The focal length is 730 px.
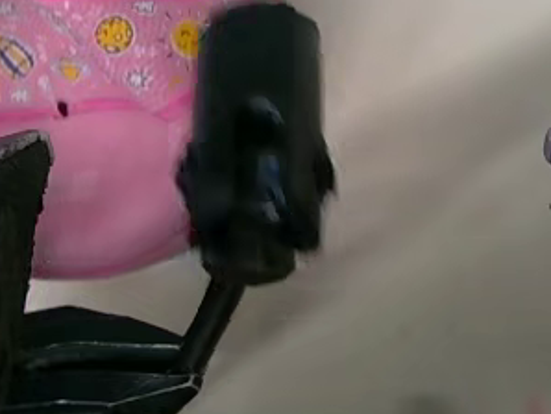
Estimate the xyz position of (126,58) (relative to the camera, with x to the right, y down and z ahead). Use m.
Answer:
(-0.040, -0.040, 0.192)

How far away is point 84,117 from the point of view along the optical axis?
0.781ft

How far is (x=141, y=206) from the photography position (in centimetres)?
23.4

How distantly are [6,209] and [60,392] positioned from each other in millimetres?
95

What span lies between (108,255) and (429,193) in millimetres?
107

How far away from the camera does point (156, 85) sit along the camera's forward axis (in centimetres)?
19.6

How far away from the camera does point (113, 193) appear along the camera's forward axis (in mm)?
238

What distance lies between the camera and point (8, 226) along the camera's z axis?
3.38 inches

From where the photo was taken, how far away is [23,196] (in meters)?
0.09

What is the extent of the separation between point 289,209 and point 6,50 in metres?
0.18

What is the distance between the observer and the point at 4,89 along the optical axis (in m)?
0.25

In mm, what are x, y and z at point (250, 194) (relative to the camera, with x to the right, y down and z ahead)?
(-4, -2, 102)

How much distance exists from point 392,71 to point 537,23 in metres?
0.05

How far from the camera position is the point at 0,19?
23.4 cm

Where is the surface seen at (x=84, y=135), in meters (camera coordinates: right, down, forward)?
(-0.064, -0.024, 0.239)

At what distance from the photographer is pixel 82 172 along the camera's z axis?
0.24 m

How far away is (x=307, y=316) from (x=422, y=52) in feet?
0.32

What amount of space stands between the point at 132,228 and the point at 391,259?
0.271 feet
